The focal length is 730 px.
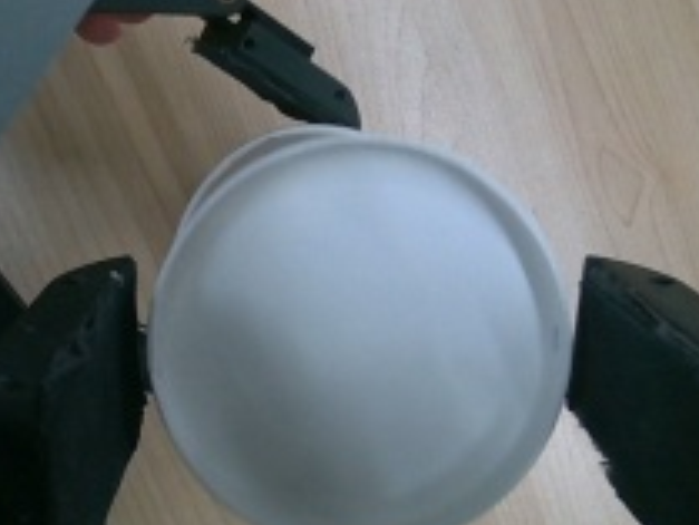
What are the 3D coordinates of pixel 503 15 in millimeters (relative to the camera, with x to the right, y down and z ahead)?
(57, -92, 275)

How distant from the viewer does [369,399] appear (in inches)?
3.62

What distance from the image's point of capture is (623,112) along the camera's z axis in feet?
0.928

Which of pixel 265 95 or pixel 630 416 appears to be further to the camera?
pixel 265 95

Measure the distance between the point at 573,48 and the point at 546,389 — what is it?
0.708 feet

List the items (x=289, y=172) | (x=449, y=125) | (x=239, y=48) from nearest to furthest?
1. (x=289, y=172)
2. (x=239, y=48)
3. (x=449, y=125)

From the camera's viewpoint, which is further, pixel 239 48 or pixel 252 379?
pixel 239 48

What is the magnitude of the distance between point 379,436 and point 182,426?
0.025 metres

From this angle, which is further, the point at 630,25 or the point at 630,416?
the point at 630,25

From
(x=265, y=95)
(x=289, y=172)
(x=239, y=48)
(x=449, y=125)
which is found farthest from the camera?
(x=449, y=125)

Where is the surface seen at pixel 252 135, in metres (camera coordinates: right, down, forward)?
(-0.037, -0.047, 0.270)

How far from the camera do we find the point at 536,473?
29.2 cm

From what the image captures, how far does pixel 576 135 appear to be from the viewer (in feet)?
0.925

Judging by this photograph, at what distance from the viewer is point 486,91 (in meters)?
0.277

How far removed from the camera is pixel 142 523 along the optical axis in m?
0.279

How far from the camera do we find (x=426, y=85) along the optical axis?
0.275 metres

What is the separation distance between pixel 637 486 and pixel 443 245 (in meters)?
0.036

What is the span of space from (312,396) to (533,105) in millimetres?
216

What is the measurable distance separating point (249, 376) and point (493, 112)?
212mm

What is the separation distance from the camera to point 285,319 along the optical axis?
0.293 ft

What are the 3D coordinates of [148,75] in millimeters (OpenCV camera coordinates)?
(-75, -69, 264)

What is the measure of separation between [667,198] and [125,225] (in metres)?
0.206

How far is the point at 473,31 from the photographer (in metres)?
0.275
